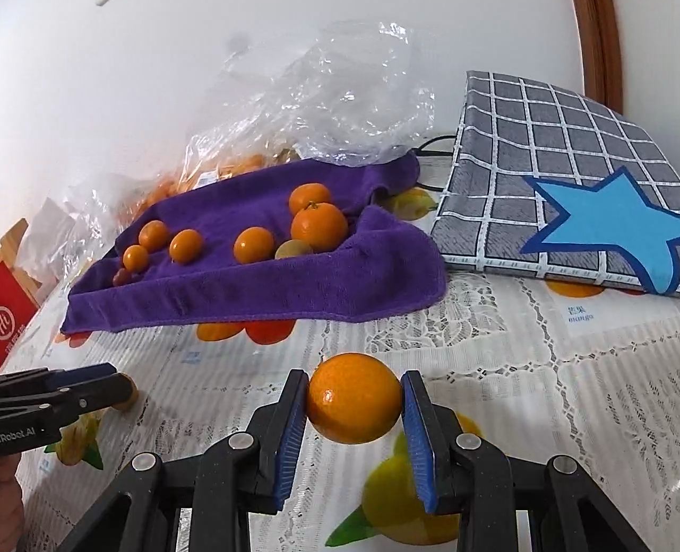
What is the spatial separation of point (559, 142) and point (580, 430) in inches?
10.82

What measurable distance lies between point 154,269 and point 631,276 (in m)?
0.418

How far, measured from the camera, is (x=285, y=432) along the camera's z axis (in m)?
0.082

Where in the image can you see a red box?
(3, 323)

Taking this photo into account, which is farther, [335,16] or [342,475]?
[335,16]

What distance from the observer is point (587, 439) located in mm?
97

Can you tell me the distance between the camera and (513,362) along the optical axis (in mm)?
141

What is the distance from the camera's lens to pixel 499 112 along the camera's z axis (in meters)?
0.291

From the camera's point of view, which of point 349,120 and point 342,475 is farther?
point 349,120

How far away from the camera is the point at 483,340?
157 millimetres

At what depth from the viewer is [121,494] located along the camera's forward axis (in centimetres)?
5.0

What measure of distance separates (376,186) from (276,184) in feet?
0.534

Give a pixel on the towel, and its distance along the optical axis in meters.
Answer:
(295, 280), 0.197 meters

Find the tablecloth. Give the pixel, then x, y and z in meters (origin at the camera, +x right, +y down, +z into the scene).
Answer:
[614, 413], at (0.125, 0.061, 0.100)

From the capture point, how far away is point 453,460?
0.230ft

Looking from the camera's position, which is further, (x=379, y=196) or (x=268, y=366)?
(x=379, y=196)

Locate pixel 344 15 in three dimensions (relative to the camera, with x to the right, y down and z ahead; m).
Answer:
(0.001, -0.405, 0.388)

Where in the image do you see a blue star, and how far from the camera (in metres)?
[587,201], 0.195 metres

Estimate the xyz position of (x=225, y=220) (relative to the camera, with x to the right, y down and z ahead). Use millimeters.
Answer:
(-136, -67, 368)

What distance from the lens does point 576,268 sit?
0.155 metres

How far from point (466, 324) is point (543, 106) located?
294 millimetres
